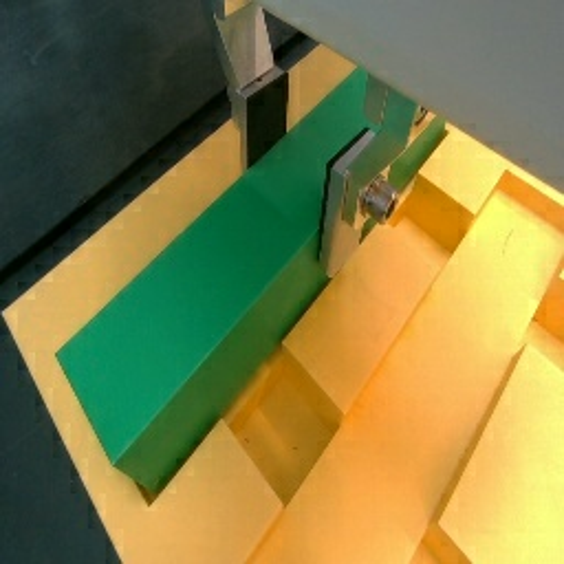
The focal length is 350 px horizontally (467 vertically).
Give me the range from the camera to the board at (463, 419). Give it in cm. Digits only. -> 13.8
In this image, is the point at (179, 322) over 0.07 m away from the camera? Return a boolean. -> True
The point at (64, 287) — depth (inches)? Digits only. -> 6.2
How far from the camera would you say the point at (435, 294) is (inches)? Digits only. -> 6.4
